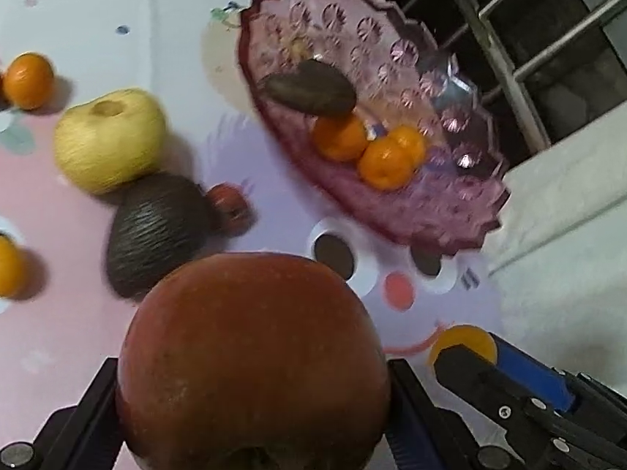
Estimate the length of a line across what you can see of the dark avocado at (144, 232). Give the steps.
Actual span ~ 6.9 cm
Edge pixels: (104, 261), (202, 192)
Apparent span = sqrt((202 - 104)**2 + (261 - 192)**2) = 120 px
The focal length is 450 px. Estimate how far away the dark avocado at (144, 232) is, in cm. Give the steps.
Distance from the camera = focal length * actual span / apparent span = 450 * 6.9 / 120 = 25.9 cm
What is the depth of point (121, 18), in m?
0.344
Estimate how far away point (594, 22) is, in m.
0.361
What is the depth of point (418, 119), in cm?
42.1
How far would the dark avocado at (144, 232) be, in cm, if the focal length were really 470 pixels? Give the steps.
Distance from the camera = focal length * actual span / apparent span = 470 * 6.9 / 120 = 27.0 cm
